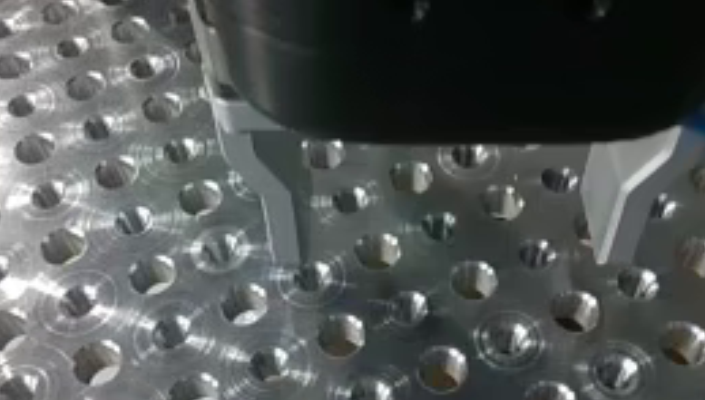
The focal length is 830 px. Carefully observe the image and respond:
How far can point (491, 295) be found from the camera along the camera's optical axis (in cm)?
16.0

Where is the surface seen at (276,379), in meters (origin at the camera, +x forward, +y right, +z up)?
(0.152, -0.014, -0.033)

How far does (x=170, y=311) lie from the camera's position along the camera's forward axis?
161mm

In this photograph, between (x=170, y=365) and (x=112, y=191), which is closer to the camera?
(x=170, y=365)

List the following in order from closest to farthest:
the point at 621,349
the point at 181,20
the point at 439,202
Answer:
the point at 621,349, the point at 439,202, the point at 181,20

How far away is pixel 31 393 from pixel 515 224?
9.8 centimetres

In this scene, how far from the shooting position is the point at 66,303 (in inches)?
6.47

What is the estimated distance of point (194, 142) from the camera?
0.611 ft

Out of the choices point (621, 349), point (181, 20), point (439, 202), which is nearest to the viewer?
point (621, 349)

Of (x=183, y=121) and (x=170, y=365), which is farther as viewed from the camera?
(x=183, y=121)

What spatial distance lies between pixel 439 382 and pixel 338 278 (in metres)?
0.029

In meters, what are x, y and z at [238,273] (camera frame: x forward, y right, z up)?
(0.166, -0.023, -0.015)

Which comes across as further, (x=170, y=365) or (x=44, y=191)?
(x=44, y=191)

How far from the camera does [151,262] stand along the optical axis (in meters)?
0.169

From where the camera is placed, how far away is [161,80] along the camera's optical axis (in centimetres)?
19.8

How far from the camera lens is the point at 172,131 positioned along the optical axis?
0.188 meters

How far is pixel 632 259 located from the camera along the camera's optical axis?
0.162 meters

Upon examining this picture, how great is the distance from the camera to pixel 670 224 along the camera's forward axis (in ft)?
0.547

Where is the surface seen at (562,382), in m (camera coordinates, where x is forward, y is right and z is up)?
(0.148, 0.038, -0.033)

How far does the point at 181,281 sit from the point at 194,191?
23 mm

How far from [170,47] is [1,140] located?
0.044 metres

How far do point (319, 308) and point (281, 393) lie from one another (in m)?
0.018
